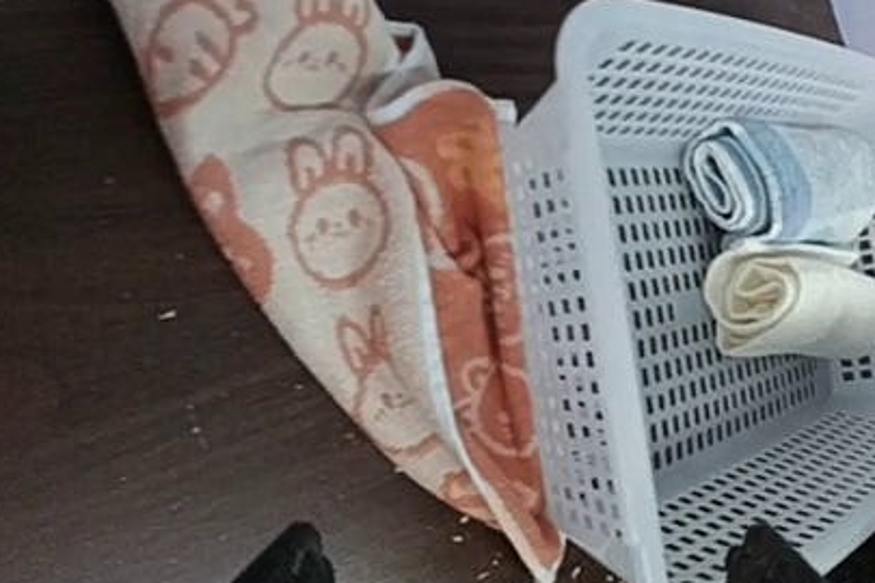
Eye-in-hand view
**Question:** Splitting the image down the middle, would the right piece hold more or less of the white perforated basket @ (675, 445) than the left piece?
**Answer:** more

**Question:** Does the left side of the frame lie nearer to the cream-white towel @ (791, 296) than the right side does?
**Answer:** no

**Question:** Measured horizontally, which side edge of the photo is a shorter distance from the cream-white towel @ (791, 296): right or left?
**Answer:** right

